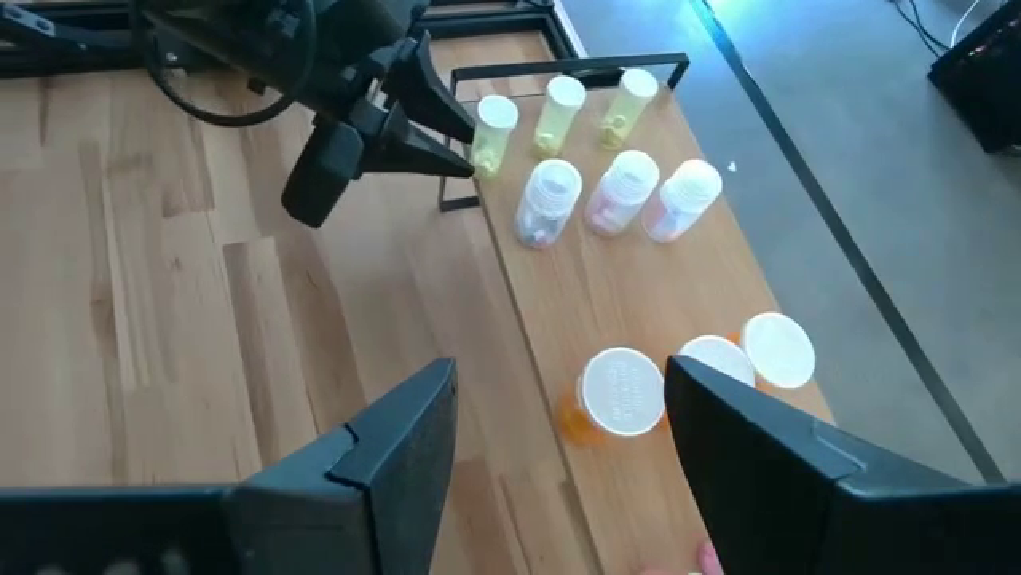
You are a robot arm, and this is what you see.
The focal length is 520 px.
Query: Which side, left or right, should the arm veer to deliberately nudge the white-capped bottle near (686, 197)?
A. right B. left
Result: A. right
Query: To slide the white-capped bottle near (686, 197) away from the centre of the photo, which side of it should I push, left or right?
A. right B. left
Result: B. left
